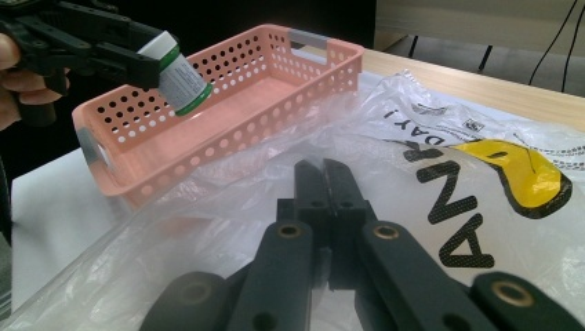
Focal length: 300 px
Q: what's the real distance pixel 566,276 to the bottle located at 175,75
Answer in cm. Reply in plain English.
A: The bottle located at 175,75 lies at a distance from pixel 566,276 of about 28.7 cm.
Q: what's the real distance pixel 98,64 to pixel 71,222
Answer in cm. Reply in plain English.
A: Pixel 71,222 lies at a distance from pixel 98,64 of about 22.9 cm.
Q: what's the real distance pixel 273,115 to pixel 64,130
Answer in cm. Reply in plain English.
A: Pixel 64,130 lies at a distance from pixel 273,115 of about 69.3 cm.
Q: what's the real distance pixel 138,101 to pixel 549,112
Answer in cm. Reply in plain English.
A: Pixel 549,112 lies at a distance from pixel 138,101 of about 50.6 cm.
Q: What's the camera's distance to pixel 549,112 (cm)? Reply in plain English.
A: From the viewpoint of this photo, pixel 549,112 is 34.3 cm away.
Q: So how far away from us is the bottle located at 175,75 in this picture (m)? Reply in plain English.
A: In camera coordinates, the bottle located at 175,75 has a depth of 0.221 m.
